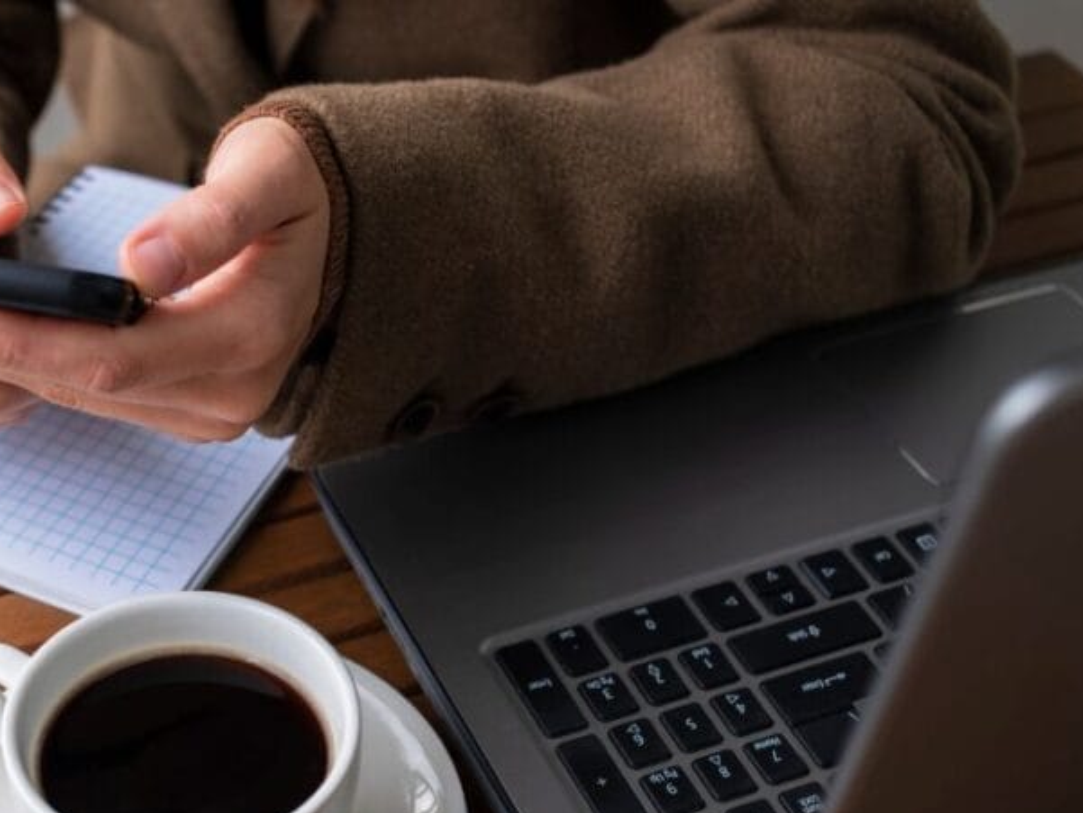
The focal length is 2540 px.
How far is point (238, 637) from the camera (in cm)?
77.2
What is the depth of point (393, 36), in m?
1.052
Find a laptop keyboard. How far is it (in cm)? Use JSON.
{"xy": [719, 714], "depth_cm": 79.1}
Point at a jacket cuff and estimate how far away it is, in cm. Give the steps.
Location: (330, 274)
Edges: (300, 426), (303, 105)
Size in pixels = √((303 − 300)² + (426 − 105)²) = 321 px
Actual size ≈ 10.7 cm
Distance from the camera = focal length × actual size / size in pixels = 2540 × 10.7 / 321 = 84.7 cm
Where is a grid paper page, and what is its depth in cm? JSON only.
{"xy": [44, 465], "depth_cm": 91.9}
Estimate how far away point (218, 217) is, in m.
0.791
